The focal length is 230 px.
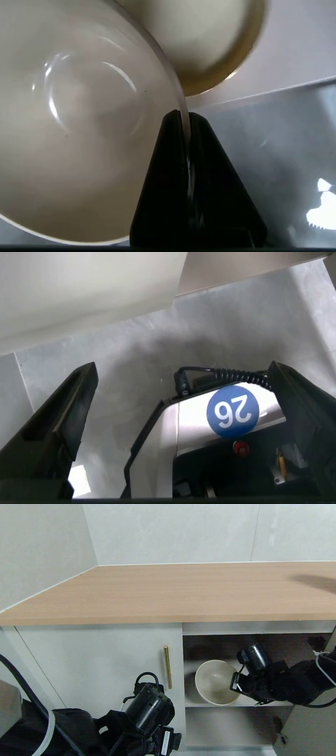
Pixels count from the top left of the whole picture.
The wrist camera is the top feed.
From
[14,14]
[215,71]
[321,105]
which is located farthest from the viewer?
[321,105]

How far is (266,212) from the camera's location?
585 mm

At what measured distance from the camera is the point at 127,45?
0.481 feet

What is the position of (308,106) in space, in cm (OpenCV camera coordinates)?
(33.0, -4.5, 53.2)

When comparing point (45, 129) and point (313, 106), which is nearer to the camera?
point (45, 129)

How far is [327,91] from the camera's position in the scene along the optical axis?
519 mm

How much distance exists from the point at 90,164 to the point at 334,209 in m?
0.603

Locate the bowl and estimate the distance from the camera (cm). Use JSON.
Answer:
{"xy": [49, 120], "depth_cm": 18.5}

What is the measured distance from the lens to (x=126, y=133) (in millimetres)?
176

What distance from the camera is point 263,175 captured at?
0.579m

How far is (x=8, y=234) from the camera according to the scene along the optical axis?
609 mm

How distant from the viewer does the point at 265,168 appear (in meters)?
0.577

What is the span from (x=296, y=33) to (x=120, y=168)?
0.176 metres

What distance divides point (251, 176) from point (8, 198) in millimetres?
548

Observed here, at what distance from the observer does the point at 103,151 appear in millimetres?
183

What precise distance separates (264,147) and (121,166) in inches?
19.05

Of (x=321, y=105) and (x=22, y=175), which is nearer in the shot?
(x=22, y=175)

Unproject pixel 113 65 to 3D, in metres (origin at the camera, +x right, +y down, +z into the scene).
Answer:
(-0.039, -0.044, 0.165)
